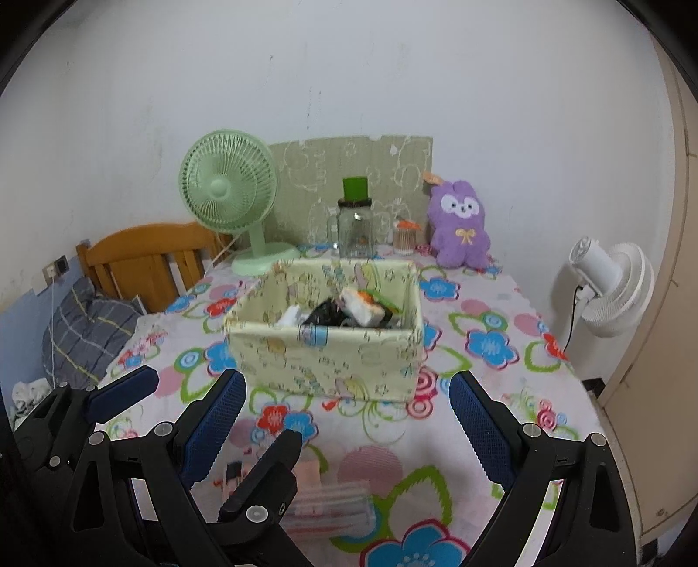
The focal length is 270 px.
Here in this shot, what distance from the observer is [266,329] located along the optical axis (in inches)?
9.35

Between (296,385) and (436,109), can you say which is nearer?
(296,385)

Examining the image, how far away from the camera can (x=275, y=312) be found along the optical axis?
1.178ft

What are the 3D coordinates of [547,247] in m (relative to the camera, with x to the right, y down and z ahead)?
(0.595, -0.151, 0.625)

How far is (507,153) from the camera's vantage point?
1.715 ft

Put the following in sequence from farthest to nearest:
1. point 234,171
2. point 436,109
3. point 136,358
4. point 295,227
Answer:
1. point 295,227
2. point 436,109
3. point 234,171
4. point 136,358

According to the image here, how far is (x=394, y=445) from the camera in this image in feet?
0.743

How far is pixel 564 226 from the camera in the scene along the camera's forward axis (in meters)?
0.581

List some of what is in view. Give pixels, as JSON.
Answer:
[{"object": "glass jar", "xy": [355, 229]}]

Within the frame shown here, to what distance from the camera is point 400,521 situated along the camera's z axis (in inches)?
6.26

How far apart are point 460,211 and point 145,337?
26.78 inches

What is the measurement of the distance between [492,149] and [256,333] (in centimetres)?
67.1

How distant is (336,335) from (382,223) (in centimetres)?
50.8

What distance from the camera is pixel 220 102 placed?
52.7 centimetres

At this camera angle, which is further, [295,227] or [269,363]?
[295,227]

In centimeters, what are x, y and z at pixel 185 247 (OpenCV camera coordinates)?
(-51.1, -16.4, 72.9)

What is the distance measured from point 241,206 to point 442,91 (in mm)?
537

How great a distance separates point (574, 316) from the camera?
552mm
